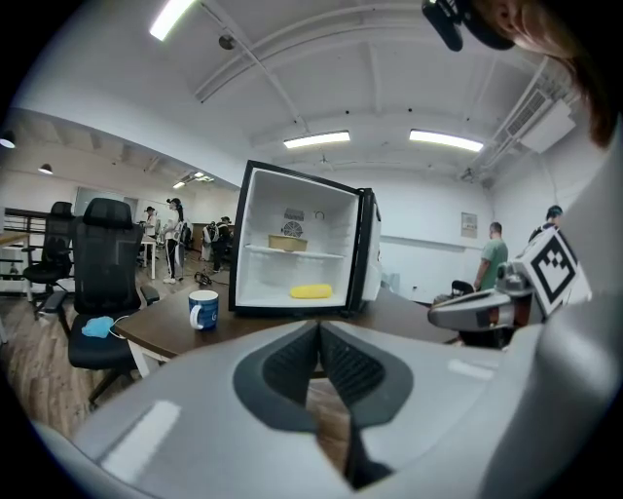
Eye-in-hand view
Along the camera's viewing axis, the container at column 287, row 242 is 0.5 m out.
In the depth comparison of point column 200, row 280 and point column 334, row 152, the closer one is point column 200, row 280.
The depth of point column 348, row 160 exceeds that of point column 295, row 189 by 2.8 m.
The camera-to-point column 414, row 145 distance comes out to 2.4 m.
